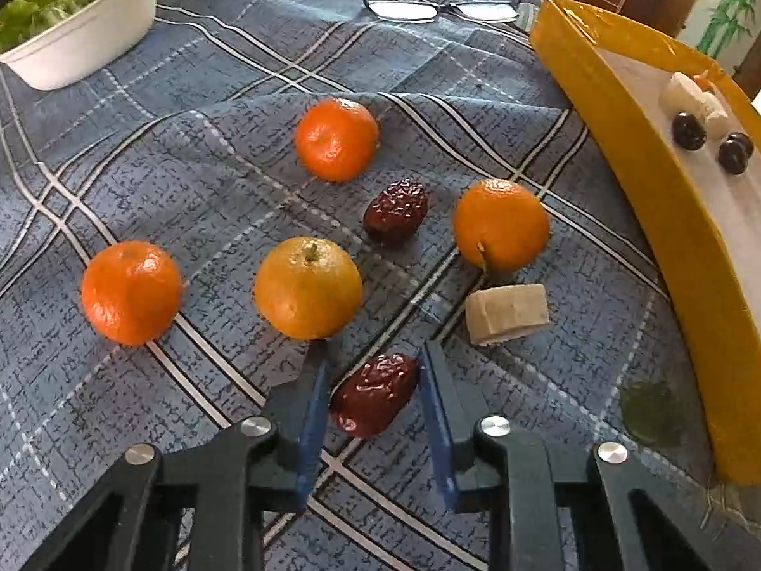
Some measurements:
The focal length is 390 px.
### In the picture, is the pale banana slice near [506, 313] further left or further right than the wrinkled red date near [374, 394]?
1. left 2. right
2

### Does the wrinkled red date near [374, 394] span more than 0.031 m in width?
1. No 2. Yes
1

